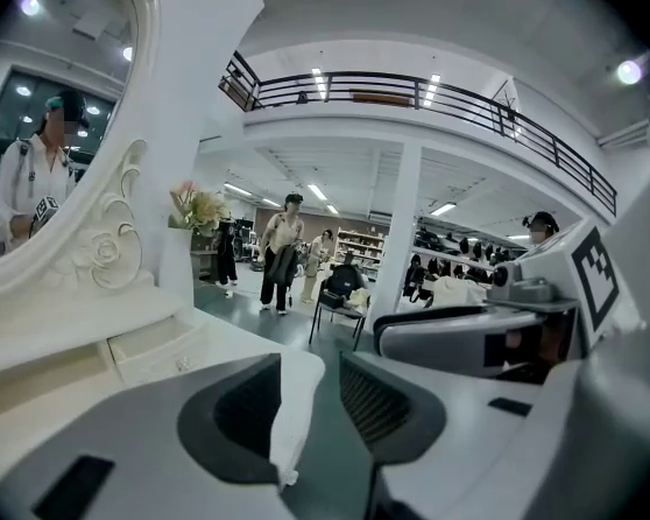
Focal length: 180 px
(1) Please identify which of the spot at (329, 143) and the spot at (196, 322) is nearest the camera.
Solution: the spot at (196, 322)
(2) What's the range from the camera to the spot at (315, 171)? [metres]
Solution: 3.64 m
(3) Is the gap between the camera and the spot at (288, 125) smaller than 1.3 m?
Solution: nope
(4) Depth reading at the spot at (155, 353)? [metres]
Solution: 0.16 m
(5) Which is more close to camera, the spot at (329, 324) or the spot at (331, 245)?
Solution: the spot at (329, 324)
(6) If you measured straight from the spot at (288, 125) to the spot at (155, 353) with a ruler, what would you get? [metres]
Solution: 2.80 m
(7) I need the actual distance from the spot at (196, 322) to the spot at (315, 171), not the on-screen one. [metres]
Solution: 3.88 m
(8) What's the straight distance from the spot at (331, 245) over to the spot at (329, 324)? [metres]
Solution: 2.68 m
